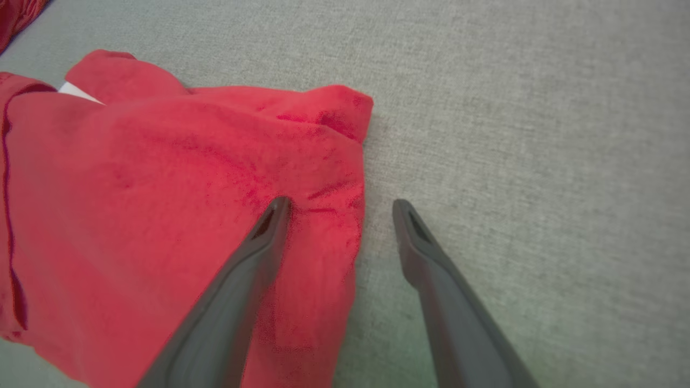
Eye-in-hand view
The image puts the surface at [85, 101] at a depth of 14.1 cm.
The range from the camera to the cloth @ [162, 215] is 11.8 cm.
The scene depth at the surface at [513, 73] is 11.8 cm.
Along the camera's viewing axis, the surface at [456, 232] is 10.2 cm out.
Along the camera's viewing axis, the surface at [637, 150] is 9.7 cm out.
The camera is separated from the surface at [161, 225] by 11.7 cm.
